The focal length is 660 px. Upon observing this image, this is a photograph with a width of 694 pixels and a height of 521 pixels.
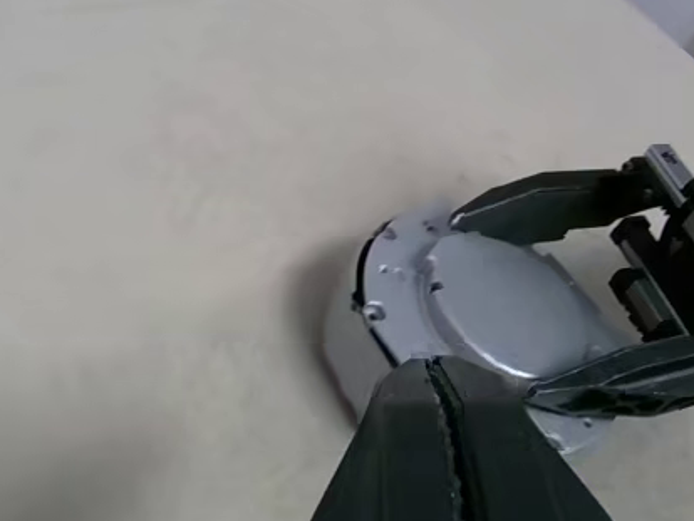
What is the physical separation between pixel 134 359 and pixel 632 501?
17.5 cm

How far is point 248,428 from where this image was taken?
19.1 centimetres

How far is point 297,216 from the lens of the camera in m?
0.258

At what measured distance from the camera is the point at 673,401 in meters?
0.185

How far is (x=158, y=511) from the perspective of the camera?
16.4cm

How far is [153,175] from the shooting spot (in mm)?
242

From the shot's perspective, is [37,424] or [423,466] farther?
[37,424]

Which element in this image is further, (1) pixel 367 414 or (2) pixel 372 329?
(2) pixel 372 329

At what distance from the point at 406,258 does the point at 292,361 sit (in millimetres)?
49

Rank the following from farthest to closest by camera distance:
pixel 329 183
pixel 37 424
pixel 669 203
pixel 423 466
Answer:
pixel 329 183, pixel 669 203, pixel 37 424, pixel 423 466

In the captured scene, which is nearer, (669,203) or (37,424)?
(37,424)

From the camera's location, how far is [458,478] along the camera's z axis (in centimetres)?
6.6

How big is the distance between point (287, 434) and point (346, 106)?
179 millimetres

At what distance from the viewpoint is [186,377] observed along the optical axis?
194 millimetres

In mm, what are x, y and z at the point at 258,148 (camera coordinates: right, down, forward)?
(-36, -45, 276)

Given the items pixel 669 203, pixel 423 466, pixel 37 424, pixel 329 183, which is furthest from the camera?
pixel 329 183

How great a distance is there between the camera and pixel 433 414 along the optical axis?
0.073 m

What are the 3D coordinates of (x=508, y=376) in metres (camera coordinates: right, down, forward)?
(0.046, 0.033, 0.184)

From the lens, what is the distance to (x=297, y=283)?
0.235 meters

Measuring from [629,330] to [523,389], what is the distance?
0.122 meters

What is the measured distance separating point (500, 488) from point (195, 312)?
161 millimetres

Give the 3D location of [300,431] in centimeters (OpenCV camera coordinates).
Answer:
(-1.4, 5.2, 19.8)

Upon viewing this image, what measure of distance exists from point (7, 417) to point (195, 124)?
144 millimetres
